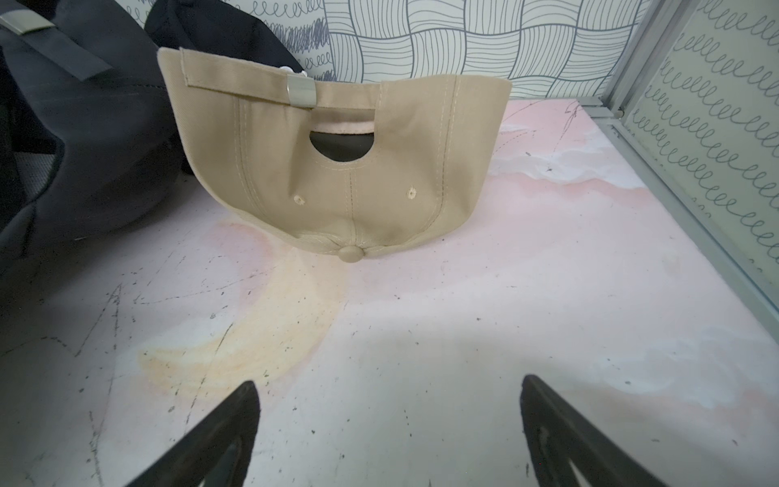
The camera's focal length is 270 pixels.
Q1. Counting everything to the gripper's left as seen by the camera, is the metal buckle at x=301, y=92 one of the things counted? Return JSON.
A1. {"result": "yes"}

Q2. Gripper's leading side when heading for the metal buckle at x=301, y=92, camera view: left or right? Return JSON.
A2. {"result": "left"}

